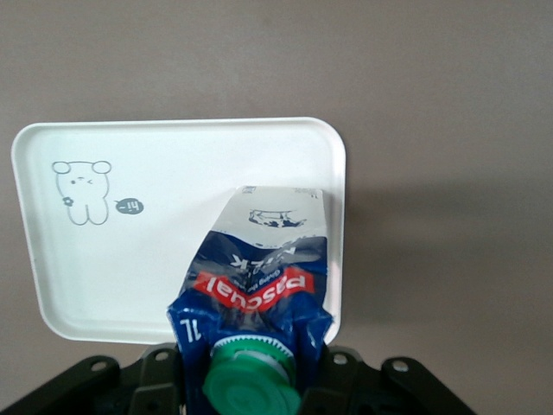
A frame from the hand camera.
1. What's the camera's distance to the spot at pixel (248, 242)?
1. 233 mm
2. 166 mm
2. 166 mm
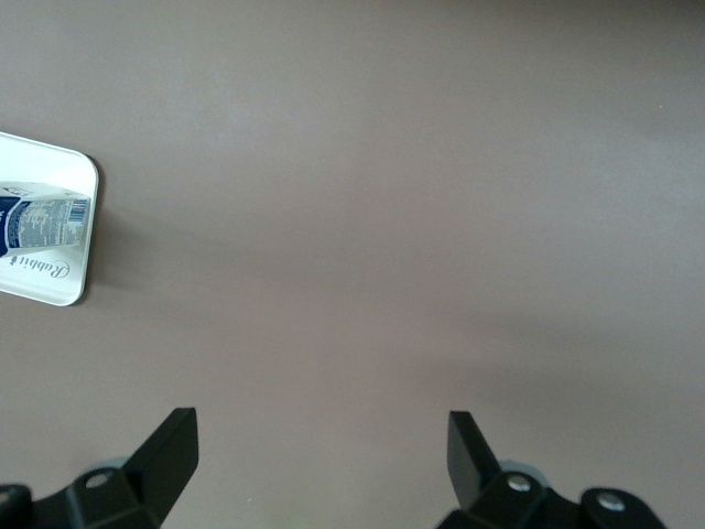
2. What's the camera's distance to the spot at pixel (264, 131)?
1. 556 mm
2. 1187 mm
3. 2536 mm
1. 556 mm
